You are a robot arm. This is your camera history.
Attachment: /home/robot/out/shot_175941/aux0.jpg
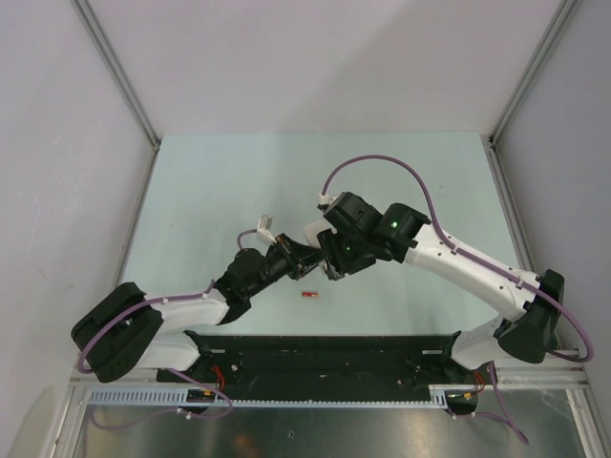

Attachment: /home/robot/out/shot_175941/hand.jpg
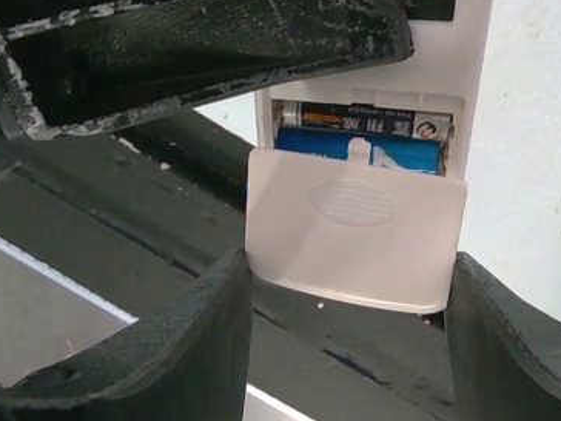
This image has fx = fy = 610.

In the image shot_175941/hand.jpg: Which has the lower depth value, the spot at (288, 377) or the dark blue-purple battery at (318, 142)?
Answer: the dark blue-purple battery at (318, 142)
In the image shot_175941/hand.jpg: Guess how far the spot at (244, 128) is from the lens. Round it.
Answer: 35 centimeters
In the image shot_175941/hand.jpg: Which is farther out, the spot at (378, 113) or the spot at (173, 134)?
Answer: the spot at (173, 134)
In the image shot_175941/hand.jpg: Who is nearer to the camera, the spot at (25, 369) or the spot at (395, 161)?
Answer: the spot at (395, 161)
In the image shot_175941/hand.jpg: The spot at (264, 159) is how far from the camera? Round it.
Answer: 14 centimeters
